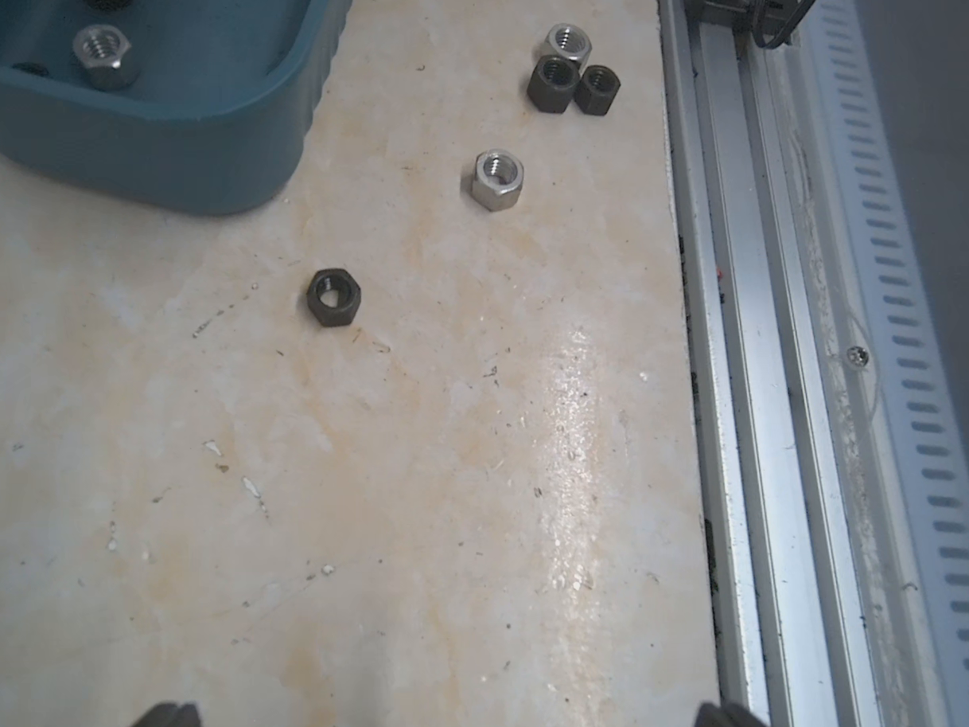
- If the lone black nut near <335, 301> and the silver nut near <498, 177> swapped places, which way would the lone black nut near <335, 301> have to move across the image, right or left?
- right
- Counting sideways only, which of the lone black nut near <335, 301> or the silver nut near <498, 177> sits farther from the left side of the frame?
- the silver nut
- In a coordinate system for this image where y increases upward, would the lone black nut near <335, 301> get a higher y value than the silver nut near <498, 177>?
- no
